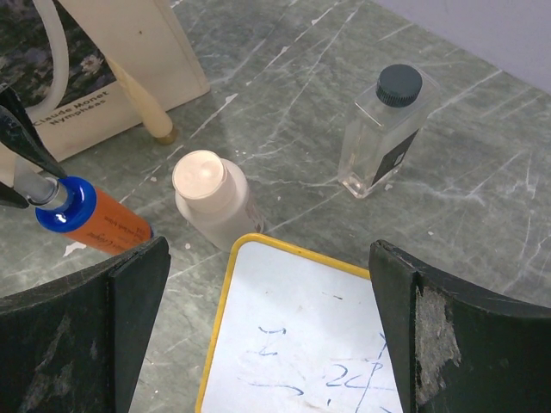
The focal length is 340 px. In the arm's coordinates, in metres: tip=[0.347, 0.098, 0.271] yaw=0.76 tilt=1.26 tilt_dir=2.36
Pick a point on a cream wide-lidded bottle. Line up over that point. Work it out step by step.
Cream wide-lidded bottle: at (215, 201)
Where the gripper would land: (293, 285)
Error right in the image ≈ -0.065 m
Error up in the image ≈ 0.068 m
Image right, in the arm's axes = (cos(yaw), sin(yaw)) = (cos(0.76), sin(0.76)) = (0.725, 0.689)
Image up, in the arm's axes = (-sin(yaw), cos(yaw)) = (-0.689, 0.725)
Move = error right × image right + error up × image up = -0.065 × (0.725, 0.689) + 0.068 × (-0.689, 0.725) = (-0.094, 0.005) m
Goal = tip + move = (0.347, 0.098) + (-0.094, 0.005) = (0.253, 0.103) m
Length of the move = √((-0.094)² + 0.005²) = 0.094 m
Lined up already (within 0.02 m)? 0.094 ≥ 0.02, so no
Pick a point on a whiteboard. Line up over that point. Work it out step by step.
Whiteboard: at (301, 348)
Where the gripper would land: (293, 285)
Error right in the image ≈ 0.005 m
Error up in the image ≈ -0.049 m
Image right, in the arm's axes = (cos(yaw), sin(yaw)) = (cos(0.76), sin(0.76)) = (0.725, 0.689)
Image up, in the arm's axes = (-sin(yaw), cos(yaw)) = (-0.689, 0.725)
Move = error right × image right + error up × image up = 0.005 × (0.725, 0.689) + (-0.049) × (-0.689, 0.725) = (0.037, -0.032) m
Goal = tip + move = (0.347, 0.098) + (0.037, -0.032) = (0.384, 0.066) m
Length of the move = √(0.037² + (-0.032)²) = 0.049 m
Lined up already (within 0.02 m)? 0.049 ≥ 0.02, so no
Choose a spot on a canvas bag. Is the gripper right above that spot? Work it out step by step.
Canvas bag: at (136, 32)
Where the gripper would land: (293, 285)
Error right in the image ≈ -0.184 m
Error up in the image ≈ 0.298 m
Image right, in the arm's axes = (cos(yaw), sin(yaw)) = (cos(0.76), sin(0.76)) = (0.725, 0.689)
Image up, in the arm's axes = (-sin(yaw), cos(yaw)) = (-0.689, 0.725)
Move = error right × image right + error up × image up = -0.184 × (0.725, 0.689) + 0.298 × (-0.689, 0.725) = (-0.339, 0.089) m
Goal = tip + move = (0.347, 0.098) + (-0.339, 0.089) = (0.008, 0.187) m
Length of the move = √((-0.339)² + 0.089²) = 0.350 m
Lined up (within 0.02 m)? 0.350 ≥ 0.02, so no
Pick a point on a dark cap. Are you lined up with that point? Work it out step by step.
Dark cap: at (400, 82)
Where the gripper would land: (293, 285)
Error right in the image ≈ 0.093 m
Error up in the image ≈ 0.154 m
Image right, in the arm's axes = (cos(yaw), sin(yaw)) = (cos(0.76), sin(0.76)) = (0.725, 0.689)
Image up, in the arm's axes = (-sin(yaw), cos(yaw)) = (-0.689, 0.725)
Move = error right × image right + error up × image up = 0.093 × (0.725, 0.689) + 0.154 × (-0.689, 0.725) = (-0.039, 0.176) m
Goal = tip + move = (0.347, 0.098) + (-0.039, 0.176) = (0.308, 0.274) m
Length of the move = √((-0.039)² + 0.176²) = 0.180 m
Lined up (within 0.02 m)? 0.180 ≥ 0.02, so no
